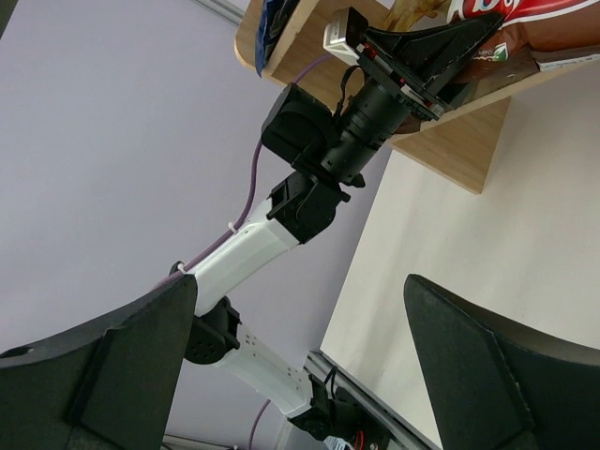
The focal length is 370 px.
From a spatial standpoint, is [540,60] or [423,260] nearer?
[540,60]

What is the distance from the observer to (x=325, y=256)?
100.8 centimetres

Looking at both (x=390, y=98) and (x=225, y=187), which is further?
(x=225, y=187)

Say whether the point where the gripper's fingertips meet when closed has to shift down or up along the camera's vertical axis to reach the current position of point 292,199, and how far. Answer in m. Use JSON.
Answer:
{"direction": "up", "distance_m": 0.053}

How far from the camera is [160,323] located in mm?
111

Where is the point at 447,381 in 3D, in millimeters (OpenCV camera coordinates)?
(41, 43, 104)

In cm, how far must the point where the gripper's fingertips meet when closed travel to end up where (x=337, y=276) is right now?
88.3

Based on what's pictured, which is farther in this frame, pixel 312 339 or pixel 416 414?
pixel 312 339

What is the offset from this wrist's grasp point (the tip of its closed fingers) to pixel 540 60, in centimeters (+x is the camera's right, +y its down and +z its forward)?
(18.7, -15.2, 13.5)

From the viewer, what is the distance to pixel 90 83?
0.82 meters

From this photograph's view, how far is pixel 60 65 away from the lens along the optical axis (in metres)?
0.80

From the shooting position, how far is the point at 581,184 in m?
0.48

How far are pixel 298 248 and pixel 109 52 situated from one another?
2.114 feet

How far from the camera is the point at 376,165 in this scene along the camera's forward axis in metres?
1.05

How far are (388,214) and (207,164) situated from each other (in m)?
0.46

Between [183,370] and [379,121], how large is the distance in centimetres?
77.8

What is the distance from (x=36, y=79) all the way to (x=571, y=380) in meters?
1.02

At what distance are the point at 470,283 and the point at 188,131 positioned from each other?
701mm

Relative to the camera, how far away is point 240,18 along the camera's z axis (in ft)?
3.00

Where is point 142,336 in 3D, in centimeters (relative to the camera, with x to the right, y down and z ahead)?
(-4.4, 2.9, 9.9)

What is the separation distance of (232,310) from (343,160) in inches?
12.33

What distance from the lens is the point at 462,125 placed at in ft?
2.06

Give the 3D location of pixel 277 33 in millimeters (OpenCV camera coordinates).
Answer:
(-30, -226, 421)

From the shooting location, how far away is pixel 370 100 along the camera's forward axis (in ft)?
1.19

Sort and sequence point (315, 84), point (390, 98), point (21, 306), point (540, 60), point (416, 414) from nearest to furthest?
point (540, 60), point (390, 98), point (315, 84), point (416, 414), point (21, 306)

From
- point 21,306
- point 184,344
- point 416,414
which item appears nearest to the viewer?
point 184,344

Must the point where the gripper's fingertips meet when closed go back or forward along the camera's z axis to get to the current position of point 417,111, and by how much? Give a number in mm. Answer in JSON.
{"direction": "forward", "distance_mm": 204}
